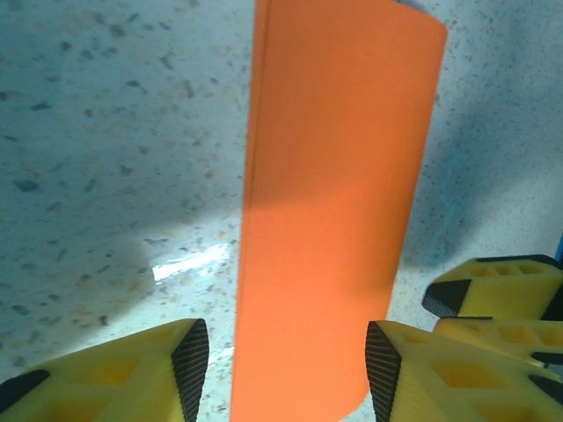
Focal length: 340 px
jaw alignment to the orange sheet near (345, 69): Right 2 centimeters, up 6 centimeters.
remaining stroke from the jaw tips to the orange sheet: 7 centimeters.
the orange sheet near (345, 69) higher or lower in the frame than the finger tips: Higher.
